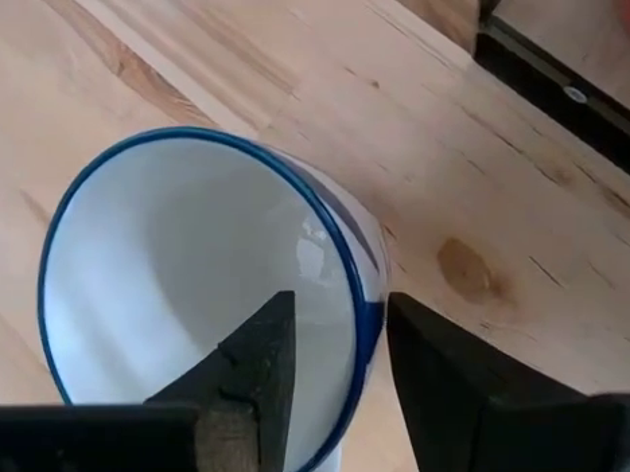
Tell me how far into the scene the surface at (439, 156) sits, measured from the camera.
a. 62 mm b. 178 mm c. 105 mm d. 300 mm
b
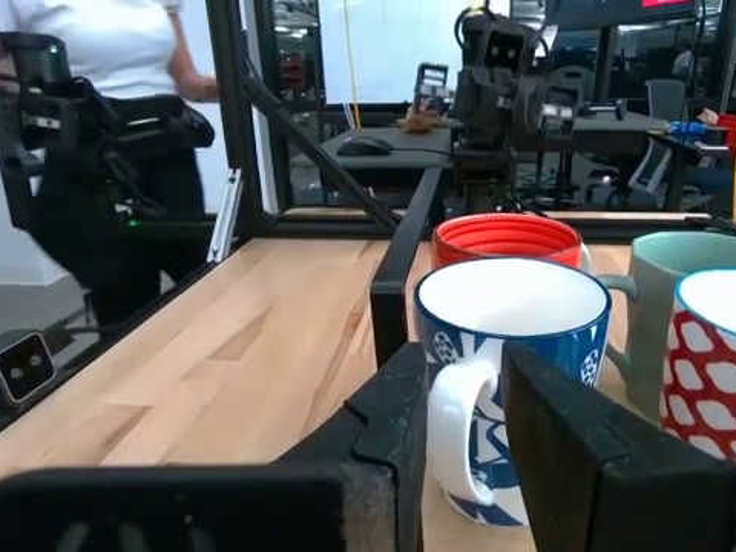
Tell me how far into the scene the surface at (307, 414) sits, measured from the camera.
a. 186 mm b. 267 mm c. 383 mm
c
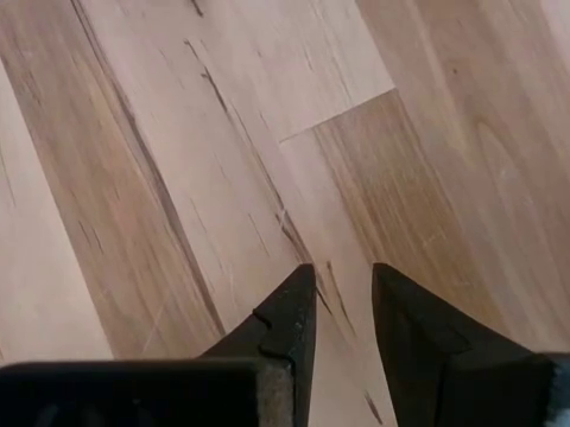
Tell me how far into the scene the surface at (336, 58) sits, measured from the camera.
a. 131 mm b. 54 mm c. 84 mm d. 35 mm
a
